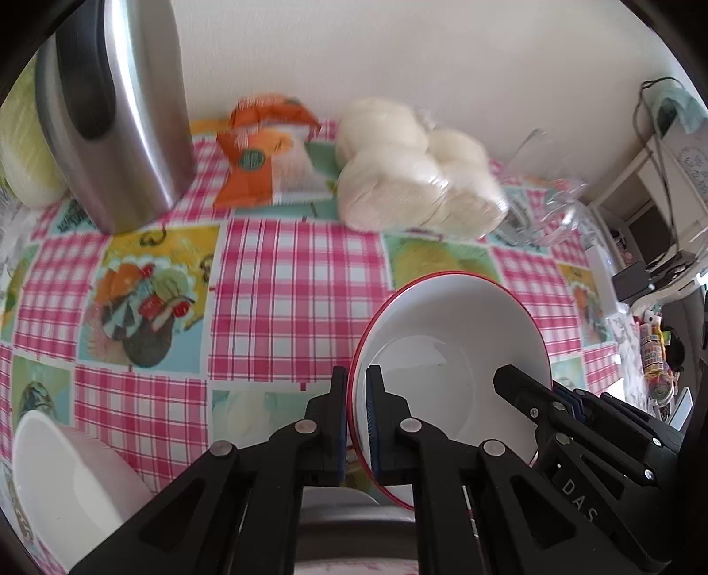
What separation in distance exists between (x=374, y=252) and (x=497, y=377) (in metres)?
0.129

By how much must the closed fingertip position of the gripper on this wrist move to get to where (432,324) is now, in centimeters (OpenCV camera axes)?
(4.7, -2.3, 2.3)

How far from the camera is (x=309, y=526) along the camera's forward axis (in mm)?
88

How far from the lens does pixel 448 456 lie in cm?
6.4

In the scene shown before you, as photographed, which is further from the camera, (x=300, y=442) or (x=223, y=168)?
(x=223, y=168)

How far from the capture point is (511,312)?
131 mm

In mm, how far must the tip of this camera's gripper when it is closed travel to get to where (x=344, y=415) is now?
42

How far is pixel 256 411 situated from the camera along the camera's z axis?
149 mm

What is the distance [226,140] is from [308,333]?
182 millimetres

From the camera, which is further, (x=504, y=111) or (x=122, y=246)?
(x=504, y=111)

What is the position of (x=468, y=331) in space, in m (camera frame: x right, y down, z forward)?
(0.069, 0.016, 0.153)

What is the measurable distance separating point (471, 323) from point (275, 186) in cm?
16.8

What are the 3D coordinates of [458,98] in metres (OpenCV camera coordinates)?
(0.148, -0.289, 0.280)

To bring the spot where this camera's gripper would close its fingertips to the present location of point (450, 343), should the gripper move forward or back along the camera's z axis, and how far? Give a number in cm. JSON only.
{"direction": "forward", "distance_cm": 3.2}

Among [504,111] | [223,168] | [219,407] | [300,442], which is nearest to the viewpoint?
[300,442]

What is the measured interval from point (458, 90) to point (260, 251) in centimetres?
34.2

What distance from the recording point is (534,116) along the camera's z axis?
0.935ft

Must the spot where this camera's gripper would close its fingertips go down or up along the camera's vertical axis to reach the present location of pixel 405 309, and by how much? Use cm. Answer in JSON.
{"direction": "up", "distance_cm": 3.2}

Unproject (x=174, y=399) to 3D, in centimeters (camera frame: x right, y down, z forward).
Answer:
(-11.4, 6.1, 13.8)

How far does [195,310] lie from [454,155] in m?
0.232

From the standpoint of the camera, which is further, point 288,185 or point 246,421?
point 288,185

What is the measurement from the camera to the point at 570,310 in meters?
0.248

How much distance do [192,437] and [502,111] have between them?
522mm

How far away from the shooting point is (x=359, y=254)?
0.676ft

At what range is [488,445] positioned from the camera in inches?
2.60

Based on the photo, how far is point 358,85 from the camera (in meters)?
0.264

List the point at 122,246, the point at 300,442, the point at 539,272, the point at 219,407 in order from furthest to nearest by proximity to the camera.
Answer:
the point at 539,272
the point at 122,246
the point at 219,407
the point at 300,442
